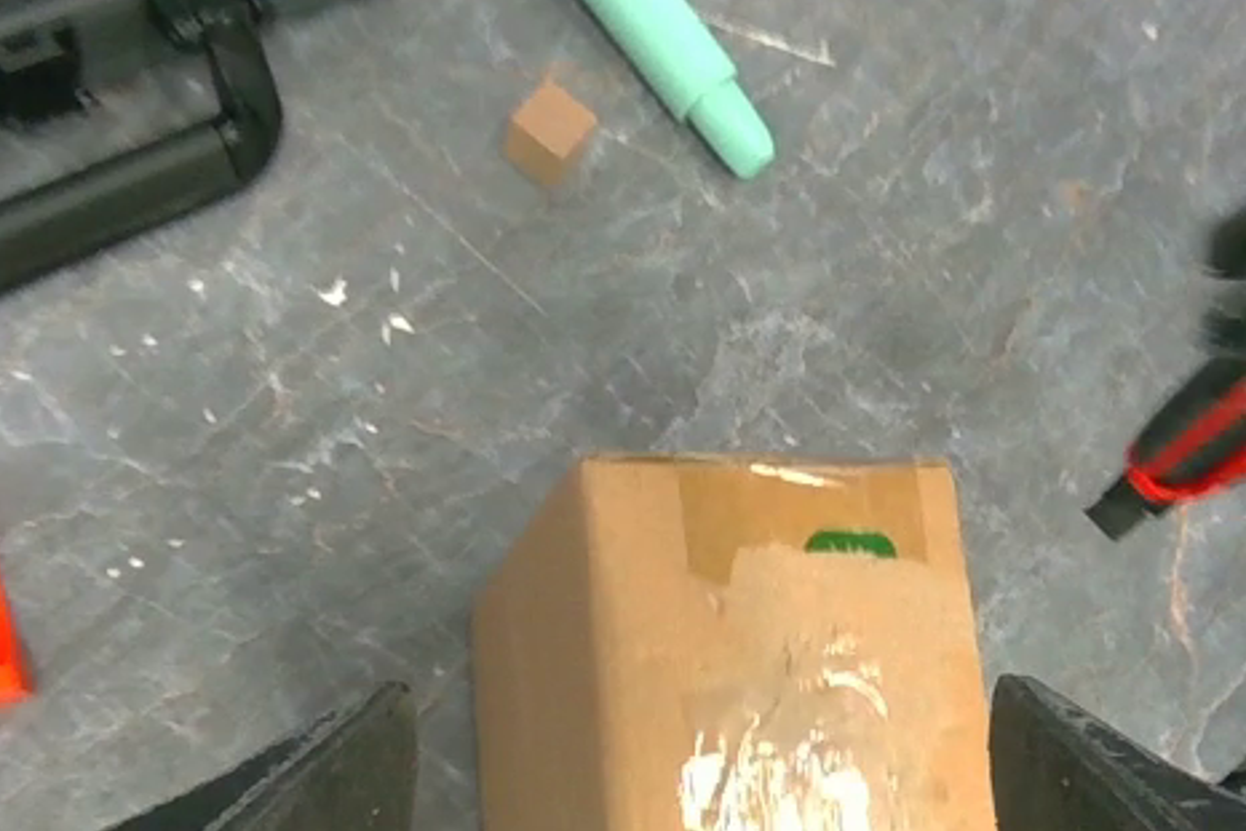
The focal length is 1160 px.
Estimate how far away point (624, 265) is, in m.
0.464
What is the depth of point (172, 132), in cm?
38.7
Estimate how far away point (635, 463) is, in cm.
25.3
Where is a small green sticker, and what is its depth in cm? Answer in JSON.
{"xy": [832, 543], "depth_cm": 26.4}
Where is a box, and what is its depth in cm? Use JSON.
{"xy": [731, 680], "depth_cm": 24.7}
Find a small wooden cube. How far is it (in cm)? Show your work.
Location: (549, 129)
Endpoints: (520, 170), (576, 99)
Size in the image = √((576 − 520)² + (170 − 99)²) = 90 px
Real size ≈ 3.4 cm
Distance = focal length × real size / size in the image = 1160 × 3.4 / 90 = 43.8 cm
